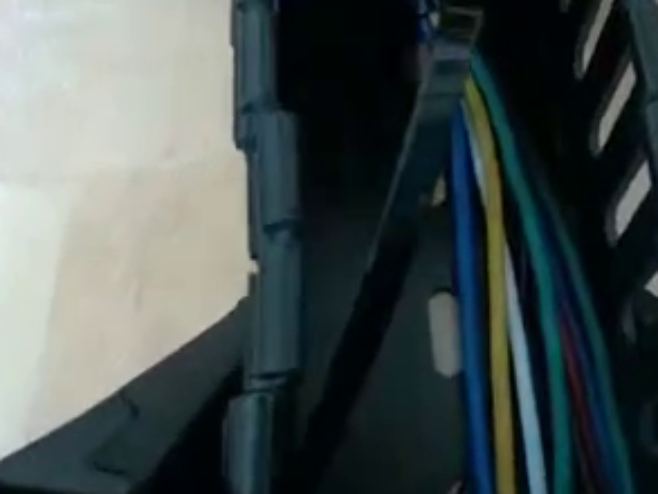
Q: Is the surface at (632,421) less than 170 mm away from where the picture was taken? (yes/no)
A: yes
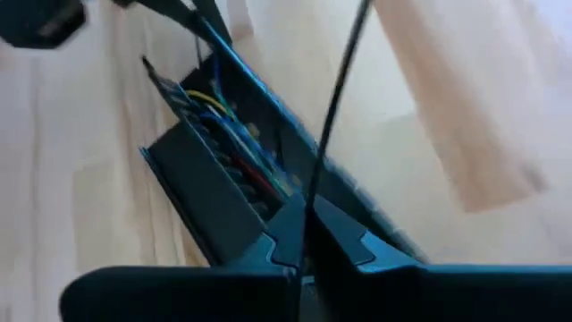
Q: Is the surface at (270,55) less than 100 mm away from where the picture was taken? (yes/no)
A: no
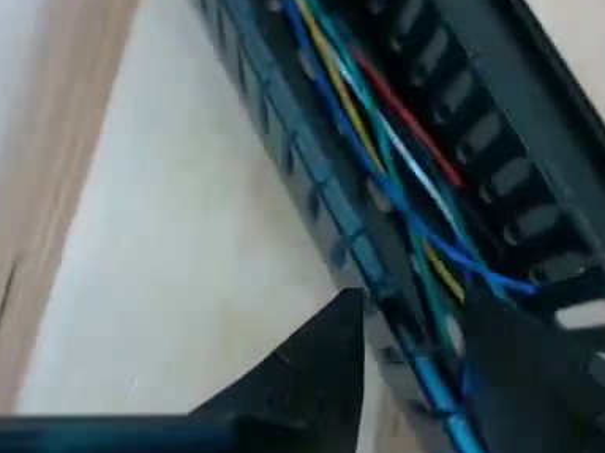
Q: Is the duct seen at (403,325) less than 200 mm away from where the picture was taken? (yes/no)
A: yes
